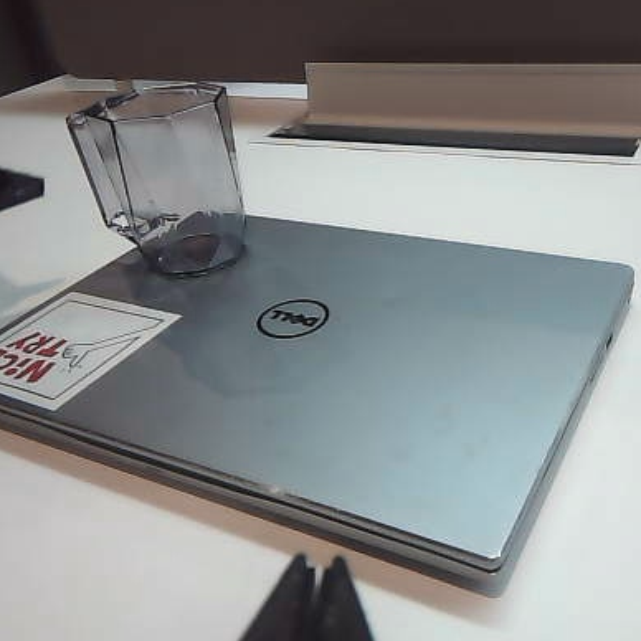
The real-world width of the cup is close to nine centimetres.
